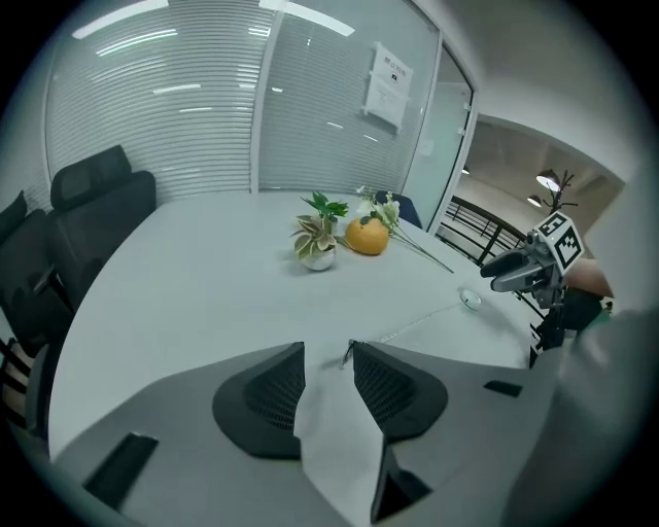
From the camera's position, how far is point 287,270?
10.22 inches

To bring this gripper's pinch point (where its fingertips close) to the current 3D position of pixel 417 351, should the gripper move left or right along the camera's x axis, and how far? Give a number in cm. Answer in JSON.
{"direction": "right", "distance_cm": 10.7}

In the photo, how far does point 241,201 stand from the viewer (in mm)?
536

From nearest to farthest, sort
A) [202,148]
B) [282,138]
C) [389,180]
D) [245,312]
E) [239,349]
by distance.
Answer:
1. [239,349]
2. [245,312]
3. [202,148]
4. [282,138]
5. [389,180]

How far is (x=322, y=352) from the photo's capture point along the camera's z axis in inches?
6.21

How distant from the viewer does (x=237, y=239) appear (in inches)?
12.29

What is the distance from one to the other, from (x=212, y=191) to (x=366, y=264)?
2.423ft

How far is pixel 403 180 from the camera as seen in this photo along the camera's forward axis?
110.7cm

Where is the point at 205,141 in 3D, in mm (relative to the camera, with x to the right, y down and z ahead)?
(-508, -511, 434)

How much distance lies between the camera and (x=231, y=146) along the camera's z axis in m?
0.502

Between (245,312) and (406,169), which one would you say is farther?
(406,169)

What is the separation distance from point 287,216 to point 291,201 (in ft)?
0.607

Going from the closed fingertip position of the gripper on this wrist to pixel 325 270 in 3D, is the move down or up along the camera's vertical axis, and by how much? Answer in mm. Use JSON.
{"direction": "up", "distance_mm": 44}

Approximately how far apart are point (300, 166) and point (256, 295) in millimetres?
750

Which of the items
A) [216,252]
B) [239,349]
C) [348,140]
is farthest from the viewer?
[348,140]

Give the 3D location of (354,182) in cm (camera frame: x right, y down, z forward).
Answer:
(16.5, -53.2, 92.3)

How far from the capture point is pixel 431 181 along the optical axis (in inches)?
53.53

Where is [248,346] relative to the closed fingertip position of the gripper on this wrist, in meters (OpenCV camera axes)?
(-0.095, 0.035, 0.036)

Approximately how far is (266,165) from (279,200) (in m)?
0.231

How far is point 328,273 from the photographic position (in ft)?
0.888

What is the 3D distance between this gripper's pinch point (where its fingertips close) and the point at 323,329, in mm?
77

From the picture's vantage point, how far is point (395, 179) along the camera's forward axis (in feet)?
3.490

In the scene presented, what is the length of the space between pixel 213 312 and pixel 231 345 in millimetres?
55

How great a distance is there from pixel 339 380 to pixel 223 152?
33.04 inches

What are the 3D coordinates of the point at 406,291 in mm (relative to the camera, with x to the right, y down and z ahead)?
(140, 49, 264)

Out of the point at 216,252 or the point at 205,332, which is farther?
the point at 216,252
